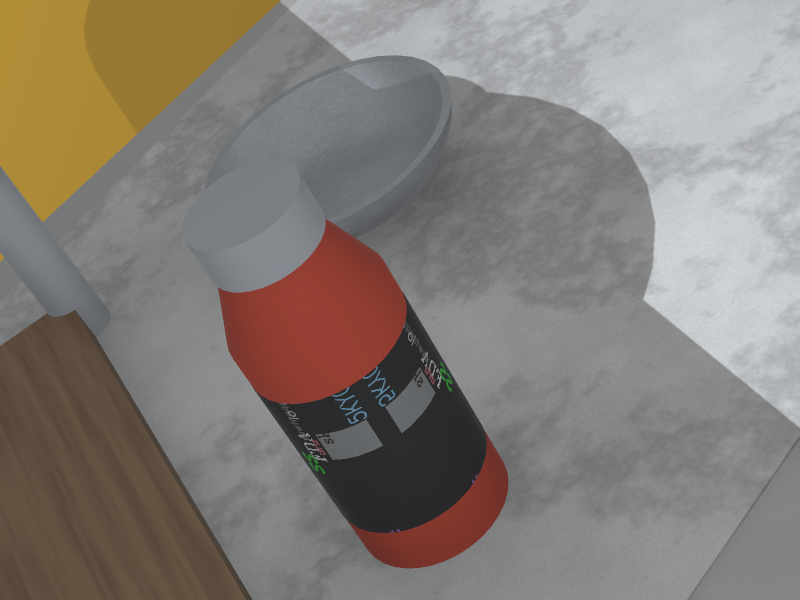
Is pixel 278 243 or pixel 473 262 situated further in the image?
pixel 473 262

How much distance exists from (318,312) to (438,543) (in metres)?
0.08

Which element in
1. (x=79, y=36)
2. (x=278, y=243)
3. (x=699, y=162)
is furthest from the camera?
(x=79, y=36)

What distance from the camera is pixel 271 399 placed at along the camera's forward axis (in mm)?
391

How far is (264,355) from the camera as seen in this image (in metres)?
0.38

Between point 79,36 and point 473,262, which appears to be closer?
point 473,262

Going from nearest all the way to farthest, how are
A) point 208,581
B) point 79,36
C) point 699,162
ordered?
1. point 208,581
2. point 699,162
3. point 79,36

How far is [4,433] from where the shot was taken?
1.713ft

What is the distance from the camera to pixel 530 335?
1.541ft

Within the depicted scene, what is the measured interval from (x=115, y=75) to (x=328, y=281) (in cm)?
65.3

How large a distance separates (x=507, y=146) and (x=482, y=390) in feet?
0.36

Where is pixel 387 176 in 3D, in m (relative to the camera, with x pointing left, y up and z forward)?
(0.004, 0.041, 0.551)

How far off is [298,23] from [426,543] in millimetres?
303

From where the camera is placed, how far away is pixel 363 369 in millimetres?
383

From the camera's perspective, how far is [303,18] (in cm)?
66.5

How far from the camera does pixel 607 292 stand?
1.538ft

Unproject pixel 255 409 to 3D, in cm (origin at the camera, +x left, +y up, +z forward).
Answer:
(4.3, -3.3, 49.9)

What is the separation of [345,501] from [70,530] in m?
0.10

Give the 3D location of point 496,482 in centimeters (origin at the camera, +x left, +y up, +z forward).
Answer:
(-2.5, -4.7, 42.5)

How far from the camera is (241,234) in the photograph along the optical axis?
0.36m

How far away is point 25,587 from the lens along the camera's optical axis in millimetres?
464

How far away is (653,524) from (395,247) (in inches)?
6.19

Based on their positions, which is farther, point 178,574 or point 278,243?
point 178,574
